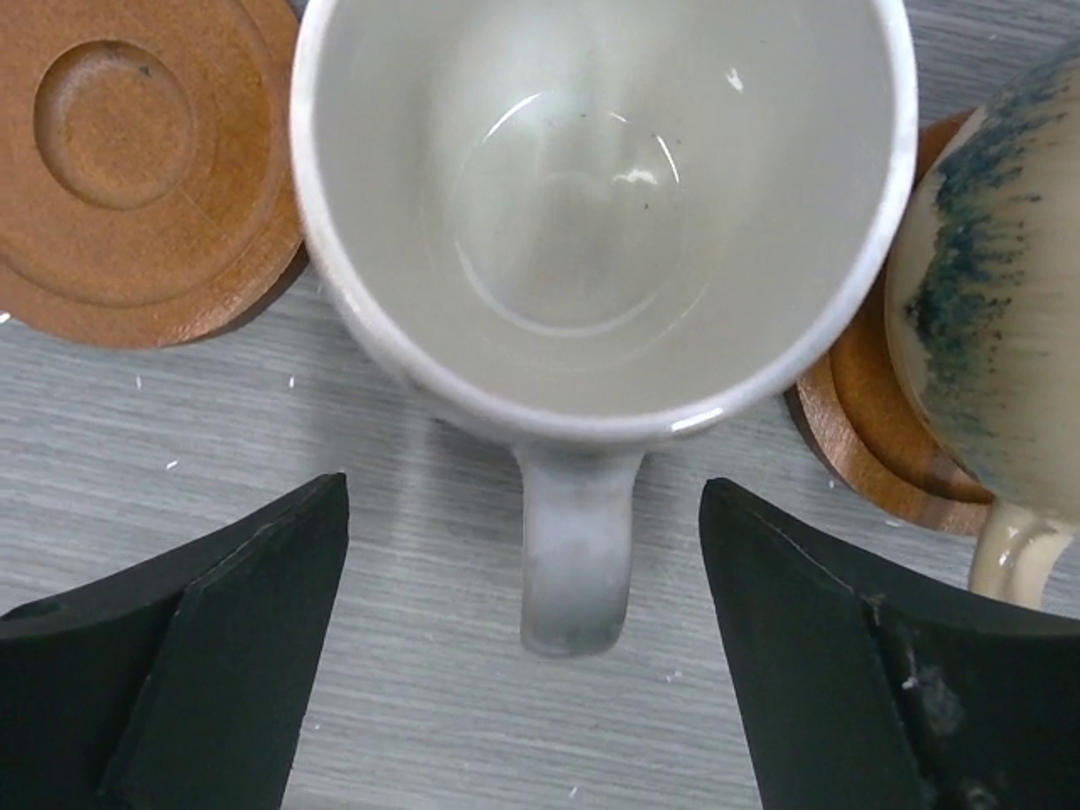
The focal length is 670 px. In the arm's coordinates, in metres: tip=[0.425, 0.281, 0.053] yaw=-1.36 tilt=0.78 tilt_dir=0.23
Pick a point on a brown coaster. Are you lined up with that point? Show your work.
Brown coaster: at (152, 223)
Going straight down, the gripper lands at: (521, 491)
Error right in the image: about -0.095 m
Error up in the image: about 0.064 m
Image right, in the arm's axes = (cos(yaw), sin(yaw)) = (cos(-1.36), sin(-1.36)) = (0.209, -0.978)
Image up, in the arm's axes = (-sin(yaw), cos(yaw)) = (0.978, 0.209)
Move = error right * image right + error up * image up = -0.095 * (0.209, -0.978) + 0.064 * (0.978, 0.209) = (0.043, 0.106) m
Goal = tip + move = (0.425, 0.281) + (0.043, 0.106) = (0.468, 0.387) m
Length of the move = sqrt(0.043^2 + 0.106^2) = 0.114 m
Lined up (within 0.02 m)? 0.114 >= 0.02, so no
